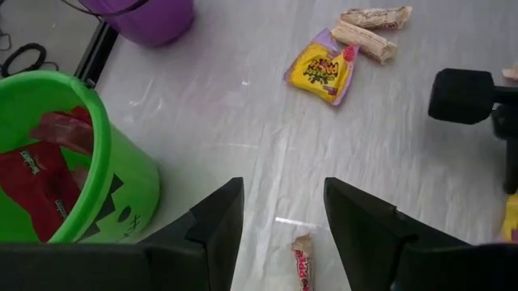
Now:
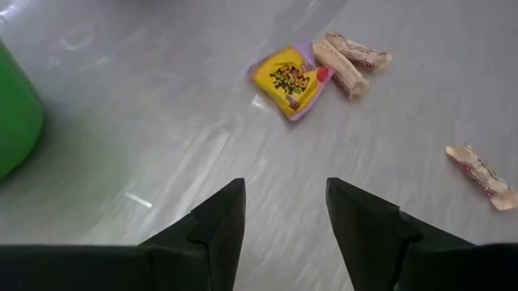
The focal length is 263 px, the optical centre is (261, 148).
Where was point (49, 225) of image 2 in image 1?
hidden
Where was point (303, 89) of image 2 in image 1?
[336, 74]
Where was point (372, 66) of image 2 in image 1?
[395, 24]
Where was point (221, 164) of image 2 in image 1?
[289, 161]
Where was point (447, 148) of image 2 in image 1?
[504, 71]
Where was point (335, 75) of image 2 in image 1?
[361, 49]
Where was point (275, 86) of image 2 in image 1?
[311, 81]
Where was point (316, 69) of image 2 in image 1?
[341, 53]
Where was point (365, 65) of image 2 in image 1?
[387, 26]
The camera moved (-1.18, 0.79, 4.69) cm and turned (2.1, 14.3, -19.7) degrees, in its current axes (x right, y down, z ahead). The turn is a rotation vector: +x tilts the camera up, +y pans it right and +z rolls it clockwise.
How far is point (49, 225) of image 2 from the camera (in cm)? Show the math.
Same point in image 1: hidden, so can't triangulate
Depth ≈ 19.9 cm
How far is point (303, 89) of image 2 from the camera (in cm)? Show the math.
Same point in image 1: (336, 74)
Lens distortion: small
Without the rotation = (336, 74) rotated by (-2.1, -14.3, 19.7) degrees = (287, 104)
Shift in x = 287 − 303 = -16 px
Pixels from centre = 287 − 261 = 26 px
Depth = (focal length × move right − pixels from centre × move ahead) ÷ shift = (263 × (-1.18) − 26 × 4.69) ÷ (-16) = (-310.34 − 121.94) ÷ (-16) = -432.28 ÷ (-16) = 27.0 cm
